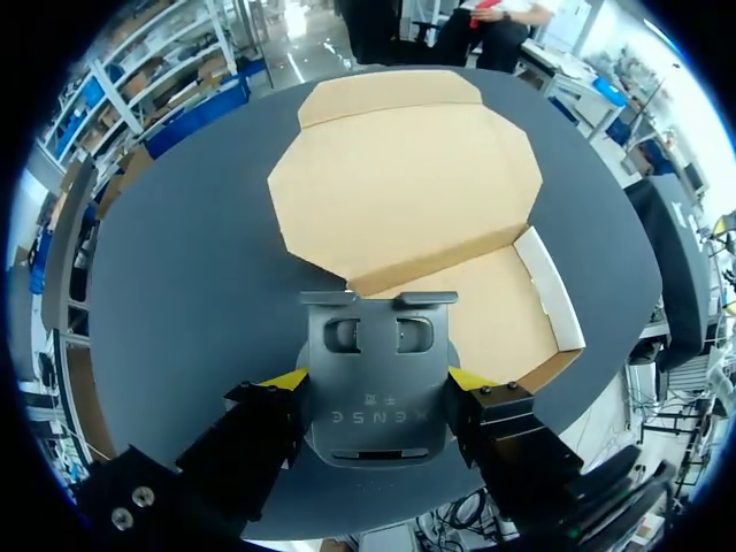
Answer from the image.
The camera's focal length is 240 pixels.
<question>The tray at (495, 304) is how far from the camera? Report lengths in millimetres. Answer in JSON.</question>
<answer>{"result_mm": 233}</answer>
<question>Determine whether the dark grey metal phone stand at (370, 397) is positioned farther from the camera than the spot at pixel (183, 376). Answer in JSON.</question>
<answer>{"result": false}</answer>
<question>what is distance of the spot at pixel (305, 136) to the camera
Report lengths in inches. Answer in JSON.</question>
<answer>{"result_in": 6.8}</answer>
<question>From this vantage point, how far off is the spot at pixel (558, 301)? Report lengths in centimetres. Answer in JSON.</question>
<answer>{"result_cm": 20.5}</answer>
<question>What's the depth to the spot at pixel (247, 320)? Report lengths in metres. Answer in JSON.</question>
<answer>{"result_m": 0.223}</answer>
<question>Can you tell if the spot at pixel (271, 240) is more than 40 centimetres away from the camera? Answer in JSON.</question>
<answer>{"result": false}</answer>
